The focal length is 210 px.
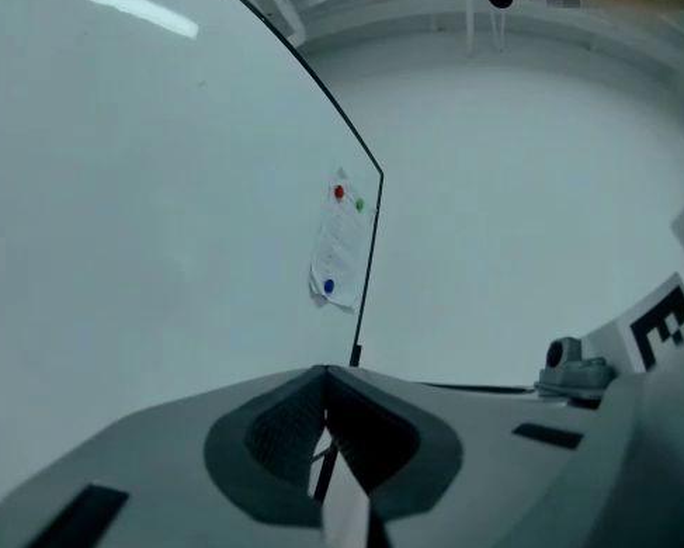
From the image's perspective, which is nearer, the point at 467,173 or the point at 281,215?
the point at 281,215

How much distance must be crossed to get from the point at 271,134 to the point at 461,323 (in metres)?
0.779

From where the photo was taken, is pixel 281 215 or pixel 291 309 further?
pixel 291 309

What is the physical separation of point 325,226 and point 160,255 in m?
0.313

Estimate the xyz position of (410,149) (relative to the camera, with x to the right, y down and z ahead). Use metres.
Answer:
(0.347, -0.601, 0.923)

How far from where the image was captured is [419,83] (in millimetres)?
1010

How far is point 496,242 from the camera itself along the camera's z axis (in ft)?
2.329

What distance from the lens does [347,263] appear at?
0.524 meters

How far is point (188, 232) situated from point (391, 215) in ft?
2.625

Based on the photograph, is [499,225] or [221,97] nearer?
[221,97]

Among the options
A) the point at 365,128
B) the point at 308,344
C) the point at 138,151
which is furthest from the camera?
the point at 365,128

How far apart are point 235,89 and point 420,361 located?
2.863ft

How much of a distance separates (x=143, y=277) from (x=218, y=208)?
0.124 m

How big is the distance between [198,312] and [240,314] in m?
0.063

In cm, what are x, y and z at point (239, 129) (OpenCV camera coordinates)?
(-14.6, -20.9, 24.6)

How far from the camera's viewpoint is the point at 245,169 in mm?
266

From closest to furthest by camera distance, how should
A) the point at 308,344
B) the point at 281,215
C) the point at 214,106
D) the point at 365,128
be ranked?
the point at 214,106 → the point at 281,215 → the point at 308,344 → the point at 365,128

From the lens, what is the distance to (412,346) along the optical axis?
0.730m

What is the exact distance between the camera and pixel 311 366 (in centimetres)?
42.6

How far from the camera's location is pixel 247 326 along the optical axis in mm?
291

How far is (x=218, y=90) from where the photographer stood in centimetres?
20.5

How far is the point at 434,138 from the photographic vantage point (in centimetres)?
89.5

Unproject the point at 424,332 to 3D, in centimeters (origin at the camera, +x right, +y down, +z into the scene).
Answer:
(29.5, 20.8, 72.8)
